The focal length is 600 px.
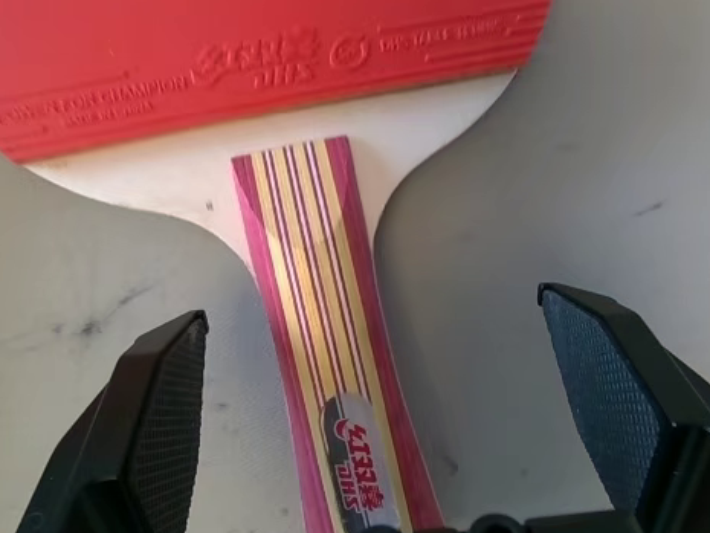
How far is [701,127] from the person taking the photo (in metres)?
0.15

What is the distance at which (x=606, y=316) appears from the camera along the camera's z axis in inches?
4.14

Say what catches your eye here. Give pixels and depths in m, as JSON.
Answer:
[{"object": "handle", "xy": [332, 332], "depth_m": 0.133}]

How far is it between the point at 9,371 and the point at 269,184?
78 mm

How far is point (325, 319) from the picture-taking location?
13.3 centimetres

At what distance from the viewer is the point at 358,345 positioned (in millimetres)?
134

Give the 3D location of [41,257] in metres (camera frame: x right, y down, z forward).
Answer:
(-0.073, -0.002, 0.142)

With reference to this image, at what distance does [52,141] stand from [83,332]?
0.04 meters

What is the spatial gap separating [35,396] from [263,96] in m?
0.09

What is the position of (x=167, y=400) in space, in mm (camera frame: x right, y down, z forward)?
(-32, 23, 101)

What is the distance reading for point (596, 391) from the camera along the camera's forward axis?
10.6 centimetres

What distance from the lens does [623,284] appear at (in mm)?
155

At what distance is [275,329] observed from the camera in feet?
0.44

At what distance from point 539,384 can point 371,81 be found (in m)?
0.09

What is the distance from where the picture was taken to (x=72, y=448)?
85 mm
